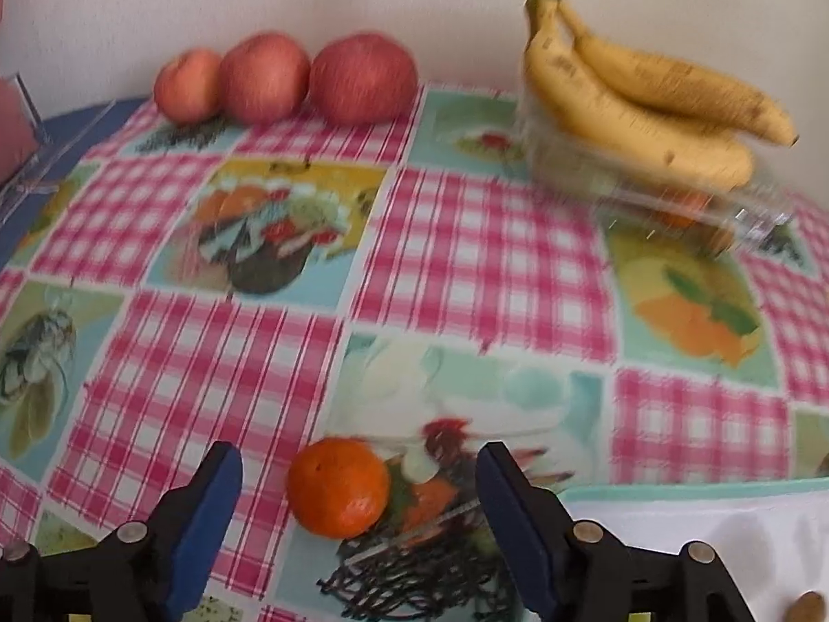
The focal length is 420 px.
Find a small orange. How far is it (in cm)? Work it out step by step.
Position in the image: (338, 488)
Endpoints: (286, 489), (389, 489)
Span in the image = 389 - 286 = 103 px
True span ≈ 3.4 cm
Distance = focal length · true span / span in the image = 420 · 3.4 / 103 = 13.9 cm
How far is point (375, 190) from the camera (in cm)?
23.6
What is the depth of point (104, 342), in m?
0.201
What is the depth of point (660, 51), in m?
0.213
